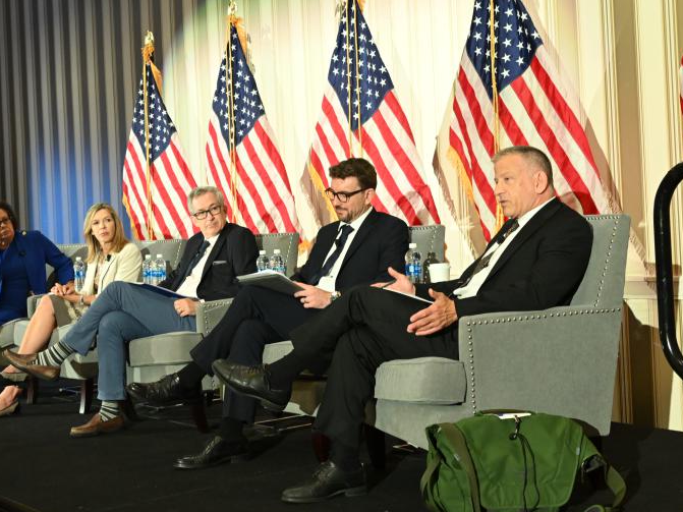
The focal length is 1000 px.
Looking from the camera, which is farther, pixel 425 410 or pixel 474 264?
pixel 474 264

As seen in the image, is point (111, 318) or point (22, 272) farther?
point (22, 272)

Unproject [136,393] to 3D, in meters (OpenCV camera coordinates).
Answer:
(-0.77, 0.52, 3.76)

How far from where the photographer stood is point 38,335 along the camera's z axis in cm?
480

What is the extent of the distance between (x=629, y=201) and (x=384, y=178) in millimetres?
1342

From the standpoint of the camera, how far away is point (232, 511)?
2800mm

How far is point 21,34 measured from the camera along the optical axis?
8213 mm

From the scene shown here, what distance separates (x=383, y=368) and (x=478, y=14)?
6.68 ft

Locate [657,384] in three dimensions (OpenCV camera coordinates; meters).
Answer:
(1.25, 0.51, 4.06)

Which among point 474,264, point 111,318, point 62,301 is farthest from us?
point 62,301

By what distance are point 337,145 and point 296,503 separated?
2691 mm

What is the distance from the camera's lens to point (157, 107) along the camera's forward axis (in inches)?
262

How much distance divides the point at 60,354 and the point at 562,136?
235cm

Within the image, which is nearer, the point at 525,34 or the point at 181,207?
the point at 525,34

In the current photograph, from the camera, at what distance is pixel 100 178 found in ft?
24.2

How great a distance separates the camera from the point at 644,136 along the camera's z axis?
13.1ft

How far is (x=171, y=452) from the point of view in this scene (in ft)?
12.2

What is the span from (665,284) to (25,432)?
3029mm

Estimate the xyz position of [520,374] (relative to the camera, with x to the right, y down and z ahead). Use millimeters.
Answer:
(529, 349, 2997)

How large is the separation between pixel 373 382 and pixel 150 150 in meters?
4.01

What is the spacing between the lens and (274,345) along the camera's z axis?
11.8 feet

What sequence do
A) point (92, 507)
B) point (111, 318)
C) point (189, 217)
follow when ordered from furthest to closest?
point (189, 217) → point (111, 318) → point (92, 507)

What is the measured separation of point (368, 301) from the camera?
3092mm
